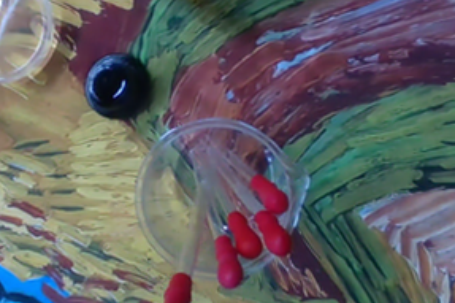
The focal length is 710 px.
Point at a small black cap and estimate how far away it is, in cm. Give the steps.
Pixel: (118, 86)
Edges: (118, 54), (118, 118)
Apparent span = 118 − 54 = 64 px
Actual span ≈ 4.2 cm
Depth = focal length × actual span ÷ apparent span = 710 × 4.2 ÷ 64 = 46.6 cm
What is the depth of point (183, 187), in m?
0.48
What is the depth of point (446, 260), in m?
0.47
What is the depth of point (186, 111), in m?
0.48
